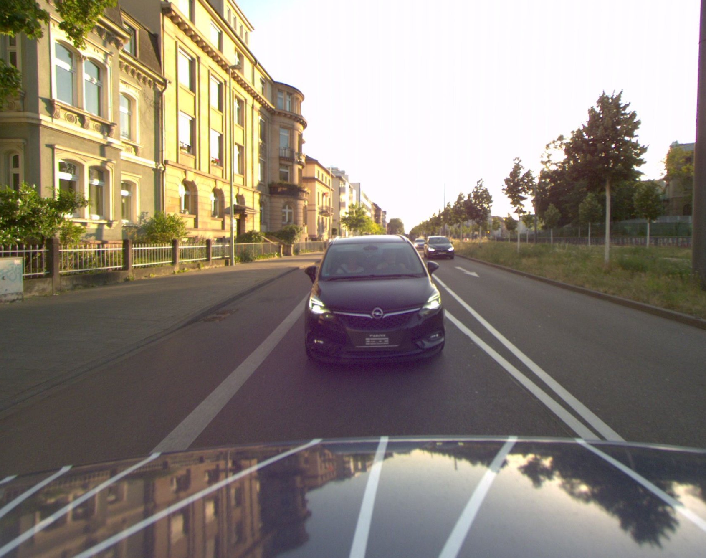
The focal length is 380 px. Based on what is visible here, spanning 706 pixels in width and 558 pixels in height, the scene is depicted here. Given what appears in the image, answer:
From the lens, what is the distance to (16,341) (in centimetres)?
671

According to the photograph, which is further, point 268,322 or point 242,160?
point 242,160

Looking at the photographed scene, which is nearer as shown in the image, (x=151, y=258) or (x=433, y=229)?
(x=151, y=258)

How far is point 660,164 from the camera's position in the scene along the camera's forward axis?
179 ft

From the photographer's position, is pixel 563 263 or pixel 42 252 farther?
pixel 563 263

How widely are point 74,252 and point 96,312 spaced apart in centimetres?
323

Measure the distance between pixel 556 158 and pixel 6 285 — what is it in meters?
86.1

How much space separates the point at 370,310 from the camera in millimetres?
4415

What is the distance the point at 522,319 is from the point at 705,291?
475cm

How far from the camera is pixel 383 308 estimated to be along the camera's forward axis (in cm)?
446

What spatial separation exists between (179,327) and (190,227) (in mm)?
17232

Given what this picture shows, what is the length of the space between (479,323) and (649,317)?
3094 millimetres

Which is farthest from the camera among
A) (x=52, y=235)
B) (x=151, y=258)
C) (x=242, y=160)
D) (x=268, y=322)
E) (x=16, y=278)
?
(x=242, y=160)

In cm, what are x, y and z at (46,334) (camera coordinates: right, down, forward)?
(-525, 91, 718)

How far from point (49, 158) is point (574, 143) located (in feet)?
56.3

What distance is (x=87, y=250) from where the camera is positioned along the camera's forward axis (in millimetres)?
12901

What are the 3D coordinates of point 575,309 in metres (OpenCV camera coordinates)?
(4.79, 0.65, 7.84)

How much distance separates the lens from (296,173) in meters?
38.1

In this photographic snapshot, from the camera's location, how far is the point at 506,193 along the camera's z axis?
21.2 metres

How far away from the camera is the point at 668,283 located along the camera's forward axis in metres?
9.84

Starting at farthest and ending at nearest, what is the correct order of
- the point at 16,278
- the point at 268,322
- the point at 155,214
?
the point at 155,214
the point at 16,278
the point at 268,322

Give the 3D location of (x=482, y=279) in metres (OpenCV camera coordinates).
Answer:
(4.80, 0.00, 13.66)

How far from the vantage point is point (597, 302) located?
8.40m
